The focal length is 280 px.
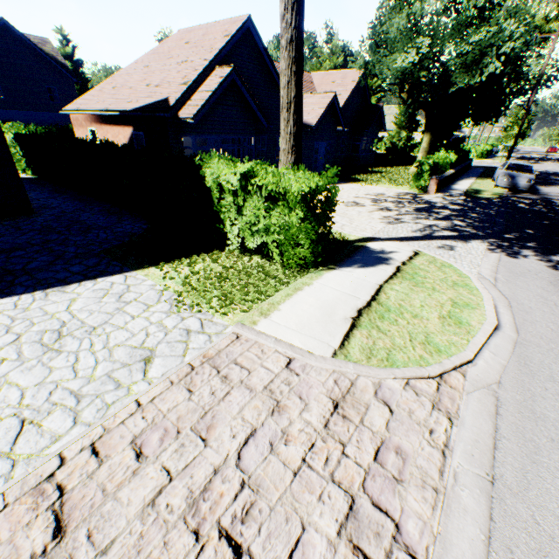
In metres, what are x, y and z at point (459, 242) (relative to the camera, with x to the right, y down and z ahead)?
(5.79, -1.19, 8.98)

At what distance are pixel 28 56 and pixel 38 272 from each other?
39294 millimetres

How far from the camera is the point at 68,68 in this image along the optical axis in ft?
109

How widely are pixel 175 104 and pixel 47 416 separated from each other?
12.9 metres

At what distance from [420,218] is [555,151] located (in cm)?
9262

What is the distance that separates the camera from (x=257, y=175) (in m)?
6.29

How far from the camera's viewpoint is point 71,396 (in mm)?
3471

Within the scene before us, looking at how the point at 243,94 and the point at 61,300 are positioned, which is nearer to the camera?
the point at 61,300

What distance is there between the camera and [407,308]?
5.34 metres

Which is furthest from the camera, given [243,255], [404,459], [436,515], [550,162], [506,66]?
[550,162]

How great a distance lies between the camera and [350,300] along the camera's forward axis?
5539mm

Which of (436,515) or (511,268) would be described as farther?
(511,268)

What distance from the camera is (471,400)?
12.0ft

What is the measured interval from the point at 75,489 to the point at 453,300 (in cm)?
642

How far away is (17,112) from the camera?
30.2m

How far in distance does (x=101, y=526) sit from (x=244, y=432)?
1.39 metres

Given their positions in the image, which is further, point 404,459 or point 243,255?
point 243,255

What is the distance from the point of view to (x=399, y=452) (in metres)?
2.99

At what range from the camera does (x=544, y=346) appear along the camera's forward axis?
471cm

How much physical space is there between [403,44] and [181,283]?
825 inches

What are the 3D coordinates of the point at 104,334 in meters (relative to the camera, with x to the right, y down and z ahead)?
(-2.83, 0.88, 4.51)

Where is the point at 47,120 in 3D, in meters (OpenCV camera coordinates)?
(-26.81, -18.43, 32.31)

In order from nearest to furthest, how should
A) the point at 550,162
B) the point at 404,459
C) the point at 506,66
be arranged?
the point at 404,459
the point at 506,66
the point at 550,162
